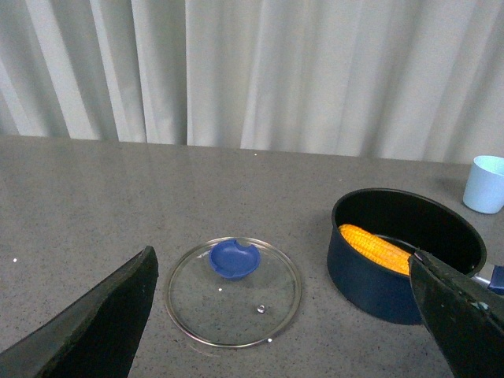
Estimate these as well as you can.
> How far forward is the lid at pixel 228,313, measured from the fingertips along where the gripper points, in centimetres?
Around 16.8 centimetres to go.
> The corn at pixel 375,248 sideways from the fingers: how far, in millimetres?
Looks like 144 millimetres to the right.
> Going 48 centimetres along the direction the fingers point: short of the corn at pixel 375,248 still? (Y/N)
N.
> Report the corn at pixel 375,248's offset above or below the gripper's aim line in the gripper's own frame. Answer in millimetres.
You'd move 182 millimetres down.
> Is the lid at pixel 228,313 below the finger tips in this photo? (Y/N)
Y.
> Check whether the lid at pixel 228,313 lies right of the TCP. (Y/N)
N.
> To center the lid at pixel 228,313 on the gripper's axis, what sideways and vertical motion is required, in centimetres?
It's 3.5 centimetres to the left and 23.2 centimetres down.
